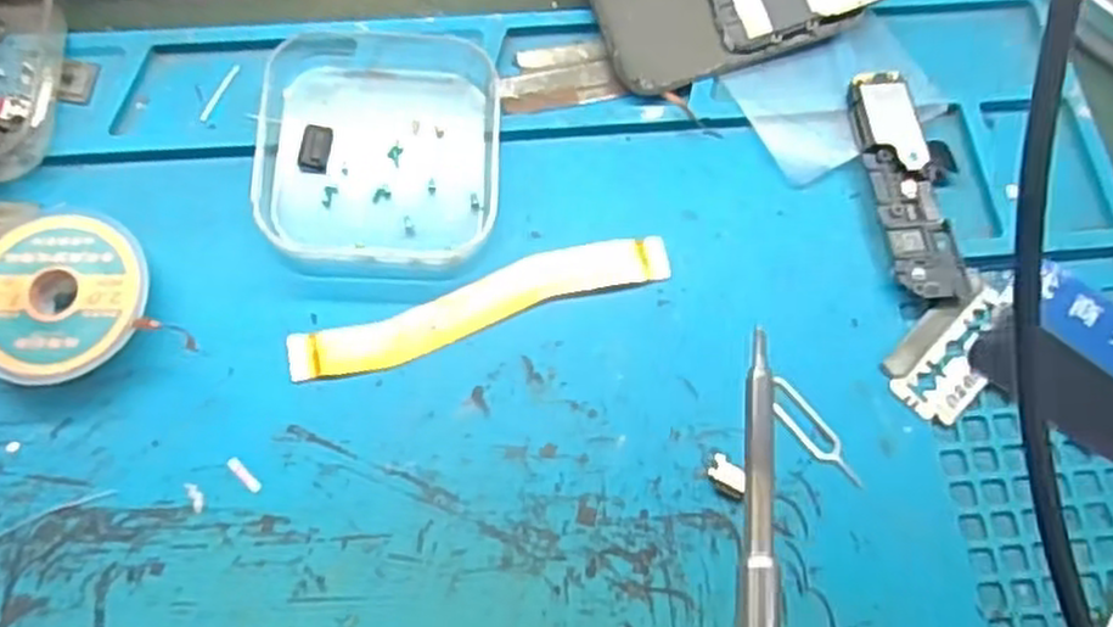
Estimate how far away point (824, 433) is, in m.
0.223
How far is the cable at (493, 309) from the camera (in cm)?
23.4
